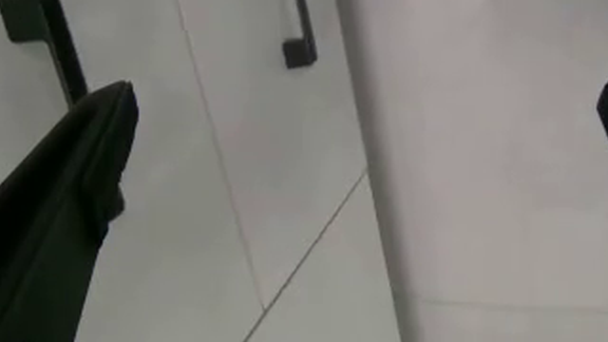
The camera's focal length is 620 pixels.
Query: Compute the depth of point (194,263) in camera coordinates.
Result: around 13.2 in
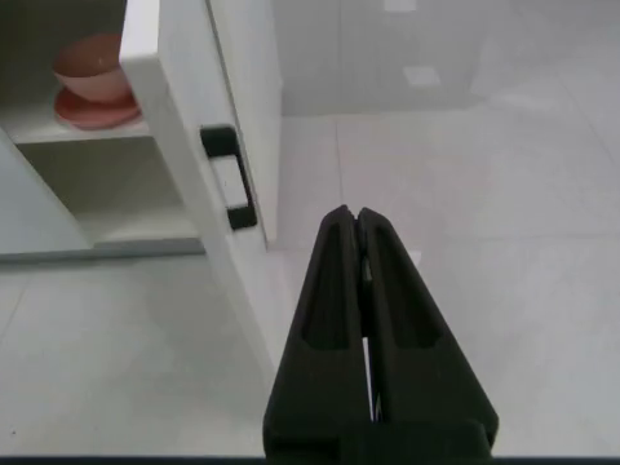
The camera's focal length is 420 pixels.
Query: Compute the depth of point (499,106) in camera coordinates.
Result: around 52.2 in
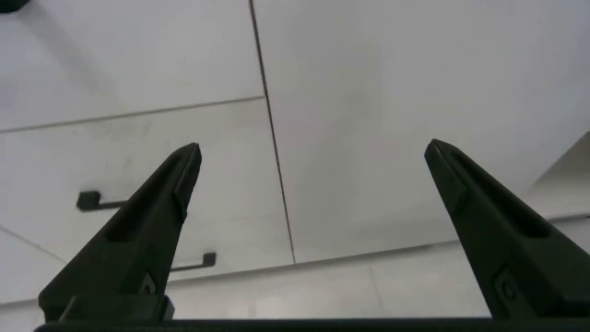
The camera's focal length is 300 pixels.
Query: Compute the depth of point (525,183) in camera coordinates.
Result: around 17.6 in
